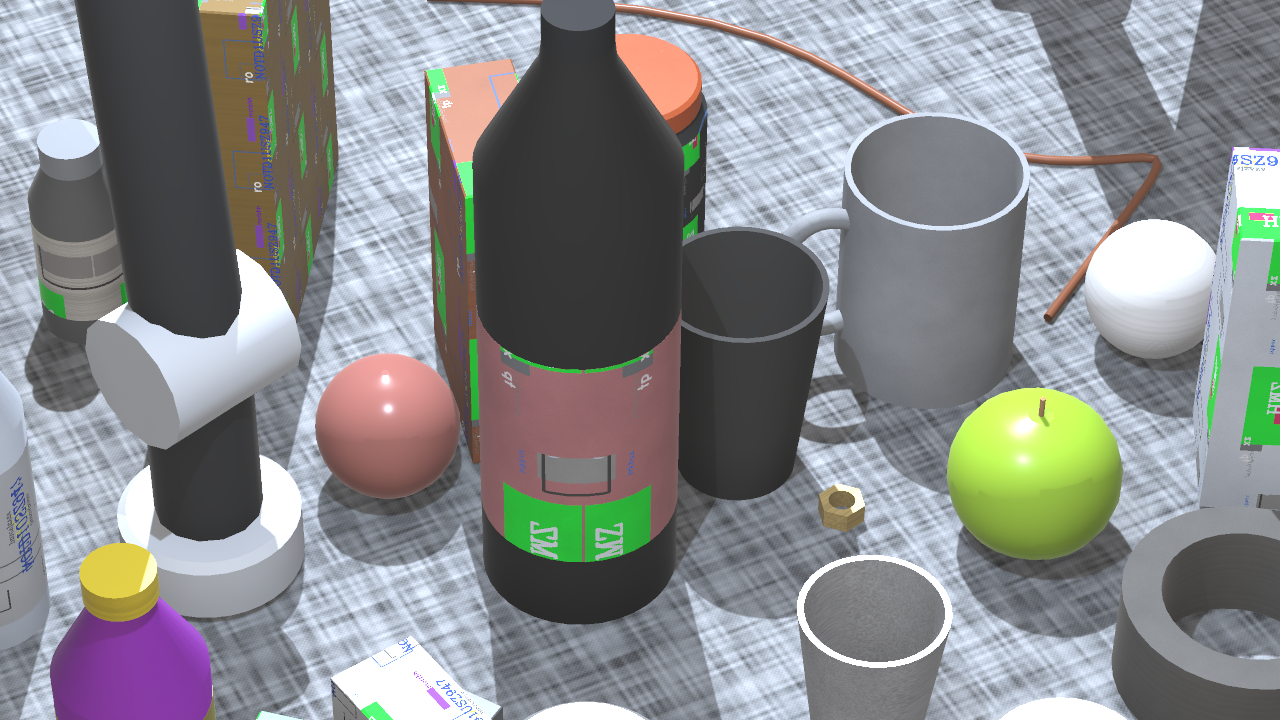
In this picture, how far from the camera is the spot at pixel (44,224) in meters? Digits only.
1.75
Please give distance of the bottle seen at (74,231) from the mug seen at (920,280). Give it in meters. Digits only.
0.40
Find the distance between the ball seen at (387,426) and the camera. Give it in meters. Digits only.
1.67
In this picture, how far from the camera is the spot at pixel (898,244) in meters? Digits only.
1.70
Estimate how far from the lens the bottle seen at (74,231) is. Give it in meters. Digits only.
1.75
